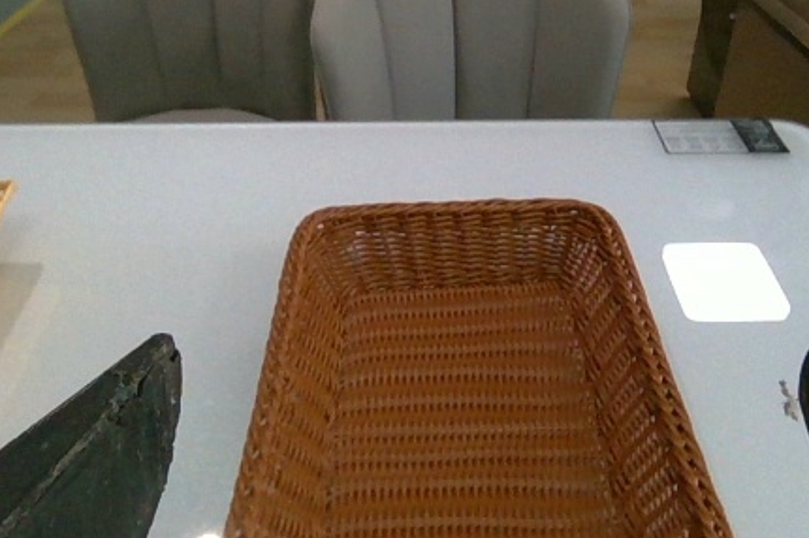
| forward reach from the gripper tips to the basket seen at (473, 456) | 0.244 meters |
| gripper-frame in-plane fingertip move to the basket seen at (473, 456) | right by 0.019 meters, then down by 0.306 meters |
